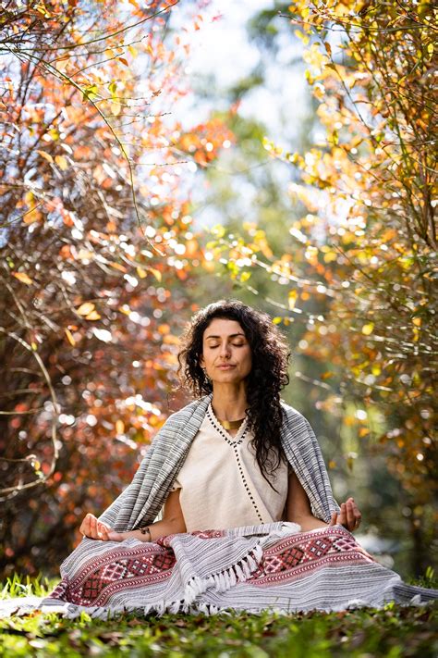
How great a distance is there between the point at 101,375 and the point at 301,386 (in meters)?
12.0

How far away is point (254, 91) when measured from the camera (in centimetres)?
1836

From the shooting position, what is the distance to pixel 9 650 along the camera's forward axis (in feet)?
8.55

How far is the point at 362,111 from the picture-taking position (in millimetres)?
5492

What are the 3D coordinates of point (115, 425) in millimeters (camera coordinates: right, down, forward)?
(-757, 706, 6484)

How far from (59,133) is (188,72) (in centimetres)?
168

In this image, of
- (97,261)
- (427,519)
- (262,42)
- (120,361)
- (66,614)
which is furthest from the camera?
(262,42)

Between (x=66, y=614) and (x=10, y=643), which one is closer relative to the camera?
(x=10, y=643)

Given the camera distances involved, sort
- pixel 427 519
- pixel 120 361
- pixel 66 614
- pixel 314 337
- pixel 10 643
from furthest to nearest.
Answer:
pixel 427 519
pixel 314 337
pixel 120 361
pixel 66 614
pixel 10 643

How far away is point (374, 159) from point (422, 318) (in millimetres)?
1107

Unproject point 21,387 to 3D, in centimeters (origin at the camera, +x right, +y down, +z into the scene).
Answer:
(-148, 44, 661)

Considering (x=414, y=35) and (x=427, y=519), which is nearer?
(x=414, y=35)

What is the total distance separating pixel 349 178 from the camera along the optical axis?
17.2ft

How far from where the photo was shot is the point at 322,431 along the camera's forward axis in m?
18.1

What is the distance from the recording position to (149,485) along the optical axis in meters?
4.52

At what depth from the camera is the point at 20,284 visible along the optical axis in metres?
5.93

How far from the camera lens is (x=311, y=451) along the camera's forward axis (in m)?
4.47

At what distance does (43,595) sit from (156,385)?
286 cm

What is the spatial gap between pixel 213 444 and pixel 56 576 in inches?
138

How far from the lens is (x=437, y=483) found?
7.69 m

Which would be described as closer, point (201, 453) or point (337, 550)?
point (337, 550)

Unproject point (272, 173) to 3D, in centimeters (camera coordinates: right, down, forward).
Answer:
(123, -360, 2048)

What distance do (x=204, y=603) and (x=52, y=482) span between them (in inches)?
136
